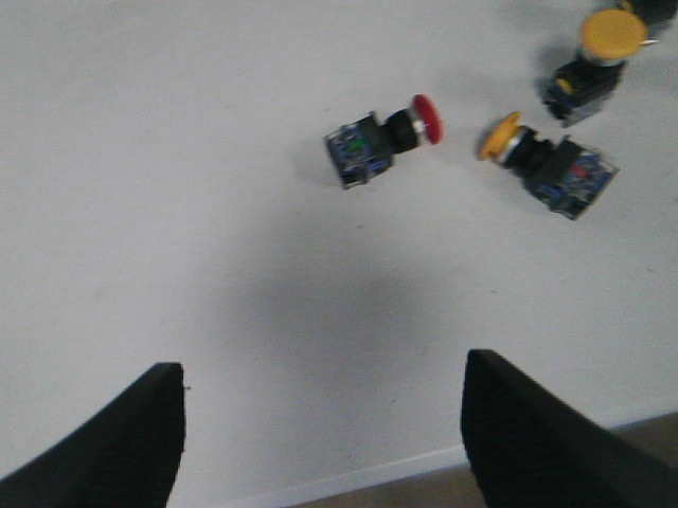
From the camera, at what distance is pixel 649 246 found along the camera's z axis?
33.5cm

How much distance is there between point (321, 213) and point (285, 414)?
0.131m

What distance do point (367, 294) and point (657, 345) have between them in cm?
17.6

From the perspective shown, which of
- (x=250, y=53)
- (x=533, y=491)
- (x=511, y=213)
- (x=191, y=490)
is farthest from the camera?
(x=250, y=53)

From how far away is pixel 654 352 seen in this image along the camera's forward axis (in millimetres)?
313

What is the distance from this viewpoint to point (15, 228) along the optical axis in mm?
364

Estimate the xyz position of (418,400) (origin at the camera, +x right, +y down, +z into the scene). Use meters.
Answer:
(0.047, 0.101, 0.308)

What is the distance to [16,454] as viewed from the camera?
0.306 metres

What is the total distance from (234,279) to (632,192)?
0.270 metres

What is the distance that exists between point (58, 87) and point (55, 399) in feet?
0.782

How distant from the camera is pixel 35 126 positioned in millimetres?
397

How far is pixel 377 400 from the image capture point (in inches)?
12.21

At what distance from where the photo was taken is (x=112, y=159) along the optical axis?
1.251 ft

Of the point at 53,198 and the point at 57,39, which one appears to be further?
the point at 57,39

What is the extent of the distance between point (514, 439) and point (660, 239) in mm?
307

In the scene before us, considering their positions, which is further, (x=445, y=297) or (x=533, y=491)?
(x=445, y=297)

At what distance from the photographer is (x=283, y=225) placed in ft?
1.158

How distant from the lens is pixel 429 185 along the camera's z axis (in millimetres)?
357

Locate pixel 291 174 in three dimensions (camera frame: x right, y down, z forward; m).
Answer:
(-0.034, -0.040, 0.368)

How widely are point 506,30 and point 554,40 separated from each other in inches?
1.41

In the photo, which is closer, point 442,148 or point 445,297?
point 445,297

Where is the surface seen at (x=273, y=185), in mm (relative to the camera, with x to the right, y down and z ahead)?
(-46, -32, 365)

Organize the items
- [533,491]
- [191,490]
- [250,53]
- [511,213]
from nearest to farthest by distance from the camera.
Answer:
[533,491] < [191,490] < [511,213] < [250,53]
